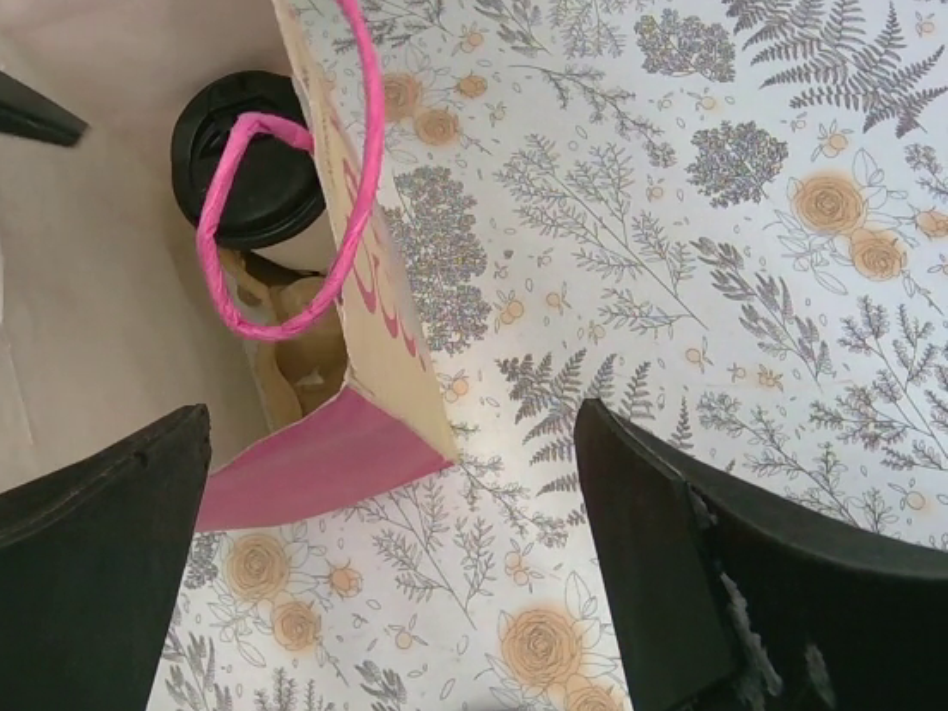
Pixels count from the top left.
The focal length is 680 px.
- What forward advance puts the fingertips level with the bag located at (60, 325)? Report lengths in cm. Tell me briefly.
- It's 8.8 centimeters.
- Is the lid located at (279, 198) inside 10 centimeters of the manipulator's finger tips?
- no
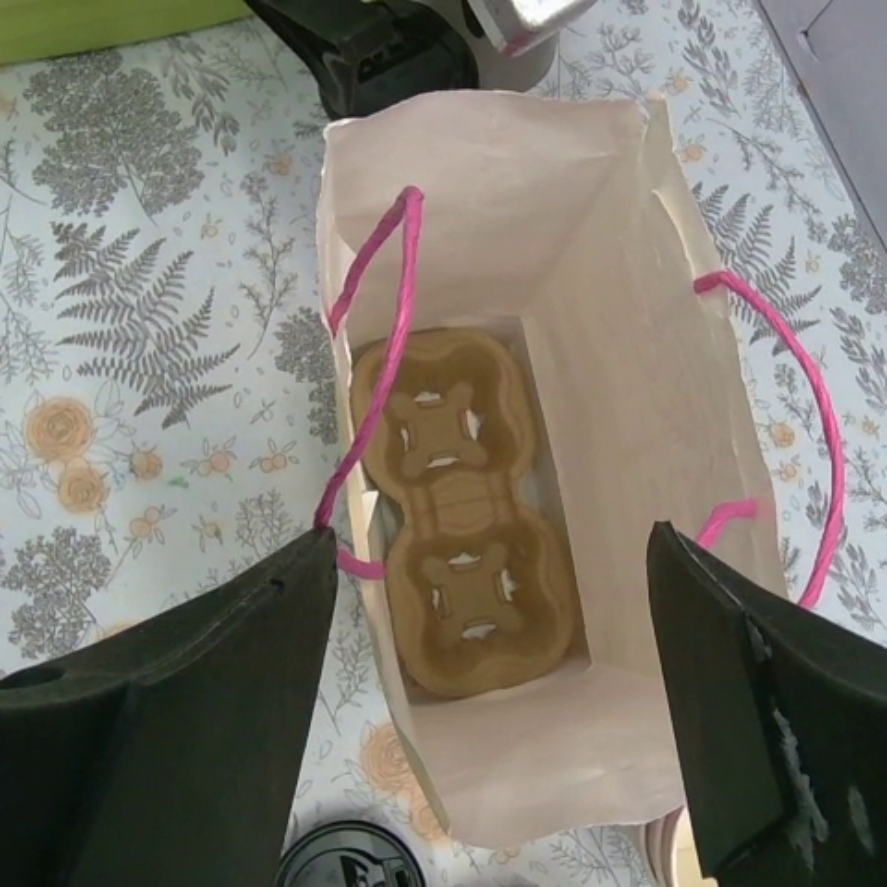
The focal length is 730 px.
- What forward advance puts the fingertips level with the bag located at (566, 244)? Report lengths in cm. Tell me briefly.
- It's 21.4 centimeters.
- Is the lid located at (340, 854) inside 20 centimeters of the manipulator's finger tips?
- no
